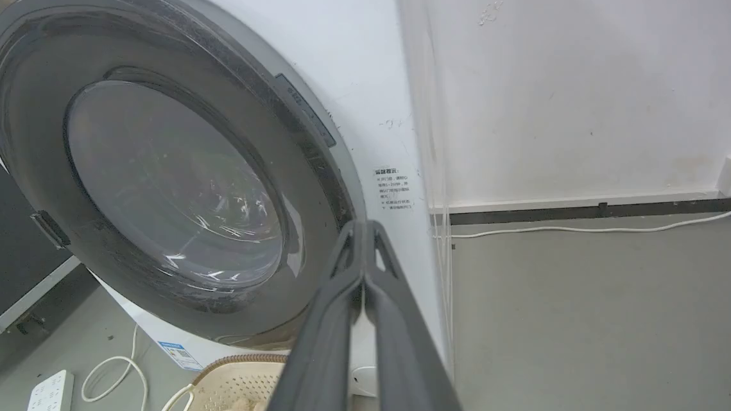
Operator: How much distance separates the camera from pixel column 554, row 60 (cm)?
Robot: 67.6 cm
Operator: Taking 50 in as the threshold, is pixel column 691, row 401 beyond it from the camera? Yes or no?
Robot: No
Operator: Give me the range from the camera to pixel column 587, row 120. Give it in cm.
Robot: 72.9 cm
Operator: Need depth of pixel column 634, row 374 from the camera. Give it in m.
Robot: 0.537 m
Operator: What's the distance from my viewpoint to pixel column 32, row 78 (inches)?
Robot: 11.7 in
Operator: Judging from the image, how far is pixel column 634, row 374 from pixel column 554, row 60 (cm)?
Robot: 62.6 cm
